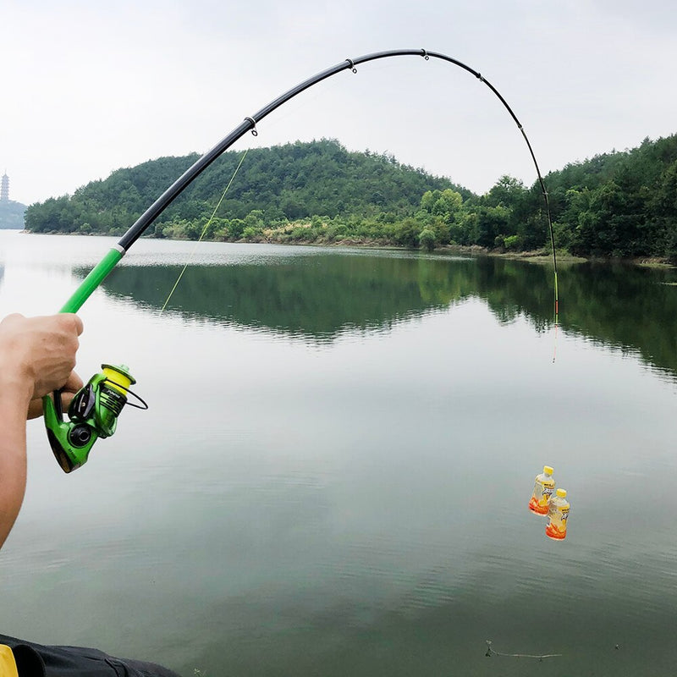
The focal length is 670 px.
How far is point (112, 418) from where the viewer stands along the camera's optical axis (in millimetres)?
1741

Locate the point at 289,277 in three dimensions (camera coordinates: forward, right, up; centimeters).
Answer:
(2800, -203, 253)

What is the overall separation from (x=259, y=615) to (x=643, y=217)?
47705 millimetres

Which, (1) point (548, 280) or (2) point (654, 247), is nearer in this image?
(1) point (548, 280)

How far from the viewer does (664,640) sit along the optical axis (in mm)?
3711

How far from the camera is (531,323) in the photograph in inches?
675

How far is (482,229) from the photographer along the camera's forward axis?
205 feet

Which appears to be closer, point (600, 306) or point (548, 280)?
point (600, 306)

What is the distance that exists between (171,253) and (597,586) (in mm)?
46309

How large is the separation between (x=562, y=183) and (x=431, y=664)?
66310 mm

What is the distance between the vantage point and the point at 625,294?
2447 cm

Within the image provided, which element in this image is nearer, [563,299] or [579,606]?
[579,606]

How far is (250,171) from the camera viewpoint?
52406mm

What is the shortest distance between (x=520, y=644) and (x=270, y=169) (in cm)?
6009

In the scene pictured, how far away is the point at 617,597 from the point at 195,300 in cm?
1741

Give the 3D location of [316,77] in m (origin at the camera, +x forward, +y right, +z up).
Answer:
(3.96, -0.13, 1.54)

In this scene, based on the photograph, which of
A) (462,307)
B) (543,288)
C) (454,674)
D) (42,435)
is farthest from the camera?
(543,288)

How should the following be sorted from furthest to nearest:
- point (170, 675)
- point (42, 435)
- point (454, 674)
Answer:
point (42, 435) → point (454, 674) → point (170, 675)

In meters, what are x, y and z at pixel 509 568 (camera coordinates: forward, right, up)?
(4.46, 1.13, -1.53)

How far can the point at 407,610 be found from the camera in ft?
12.8

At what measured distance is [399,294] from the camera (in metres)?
23.6

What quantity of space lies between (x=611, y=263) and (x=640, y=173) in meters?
8.72

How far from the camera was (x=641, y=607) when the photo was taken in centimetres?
402
